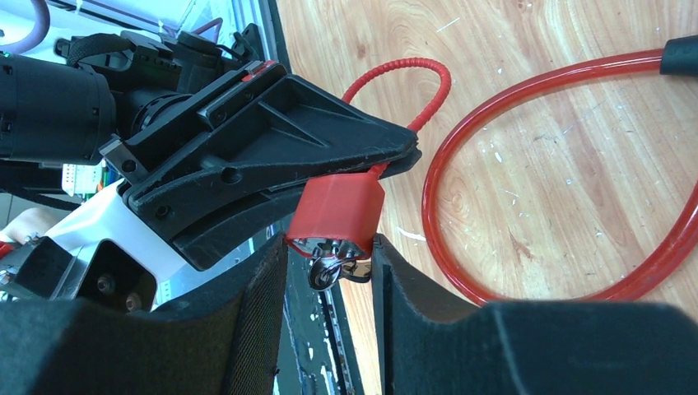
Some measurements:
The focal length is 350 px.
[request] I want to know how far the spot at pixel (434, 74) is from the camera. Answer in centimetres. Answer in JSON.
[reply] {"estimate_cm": 33.0}
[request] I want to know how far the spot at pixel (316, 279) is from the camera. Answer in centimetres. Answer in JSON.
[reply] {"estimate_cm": 14.0}
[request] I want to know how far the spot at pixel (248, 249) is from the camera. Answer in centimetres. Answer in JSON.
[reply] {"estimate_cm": 52.9}
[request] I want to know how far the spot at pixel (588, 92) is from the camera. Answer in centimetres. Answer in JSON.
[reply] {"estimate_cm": 24.4}
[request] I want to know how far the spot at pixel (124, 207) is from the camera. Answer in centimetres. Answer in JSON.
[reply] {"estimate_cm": 16.7}
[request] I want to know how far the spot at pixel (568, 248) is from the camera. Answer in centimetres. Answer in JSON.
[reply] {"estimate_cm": 25.0}
